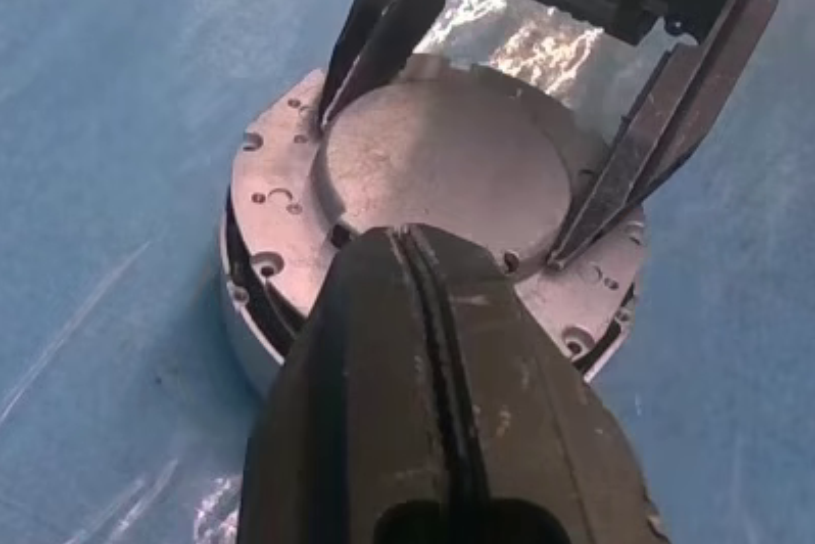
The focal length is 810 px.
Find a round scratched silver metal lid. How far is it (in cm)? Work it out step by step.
Pixel: (460, 150)
Opposite edges: (224, 227), (567, 212)
Size in pixels = √((567 - 224)² + (227 - 212)²) = 343 px
Real size ≈ 7.3 cm
Depth = focal length · real size / size in pixels = 810 · 7.3 / 343 = 17.2 cm
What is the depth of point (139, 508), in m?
0.163
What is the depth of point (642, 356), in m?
0.202
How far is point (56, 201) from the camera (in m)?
0.211
